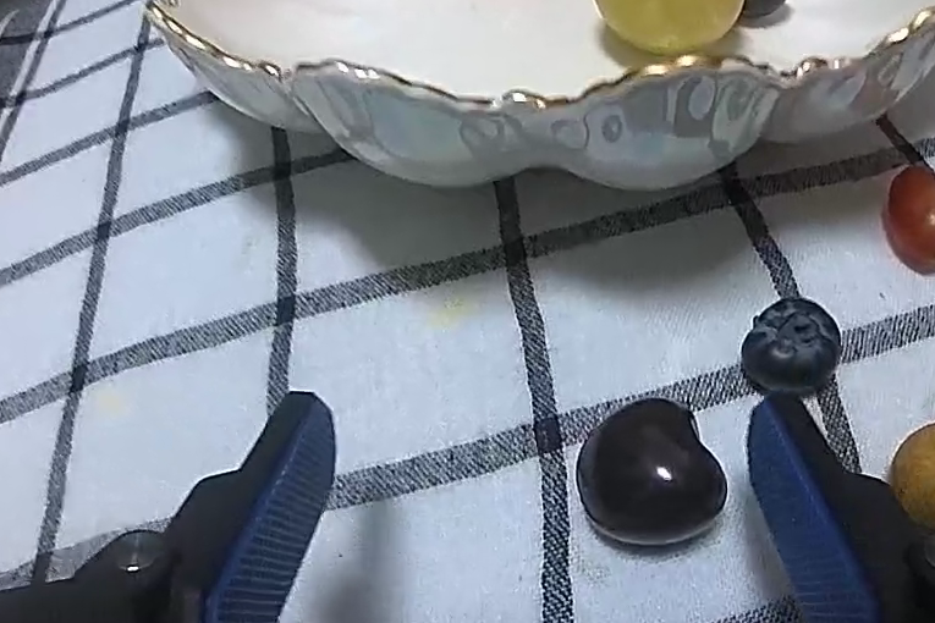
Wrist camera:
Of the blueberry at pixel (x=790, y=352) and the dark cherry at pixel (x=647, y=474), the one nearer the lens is the dark cherry.
